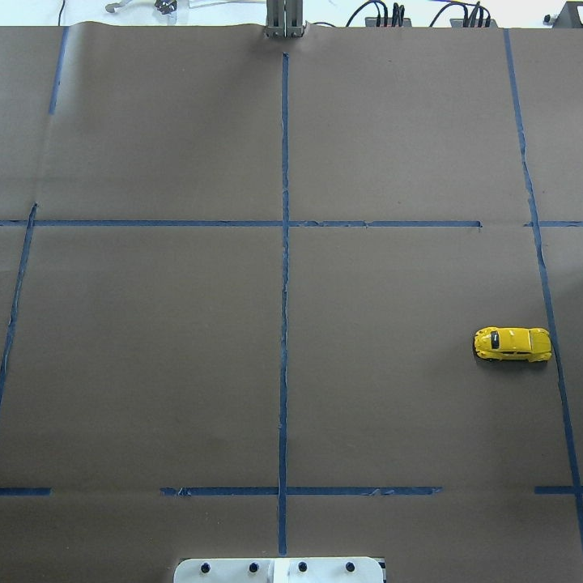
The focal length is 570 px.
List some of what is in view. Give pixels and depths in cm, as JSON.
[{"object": "grey aluminium frame post", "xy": [284, 19], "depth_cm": 99.1}]
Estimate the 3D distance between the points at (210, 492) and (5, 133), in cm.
68.1
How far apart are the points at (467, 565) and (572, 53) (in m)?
0.88
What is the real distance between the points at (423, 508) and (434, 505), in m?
0.01
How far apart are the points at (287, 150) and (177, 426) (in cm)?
47.5
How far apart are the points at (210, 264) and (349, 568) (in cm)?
46.4
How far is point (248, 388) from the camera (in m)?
0.81
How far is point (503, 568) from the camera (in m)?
0.73
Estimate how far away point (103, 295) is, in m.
0.85
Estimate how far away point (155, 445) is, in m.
0.78
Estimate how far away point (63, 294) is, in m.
0.85
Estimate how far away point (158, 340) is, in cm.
82.8
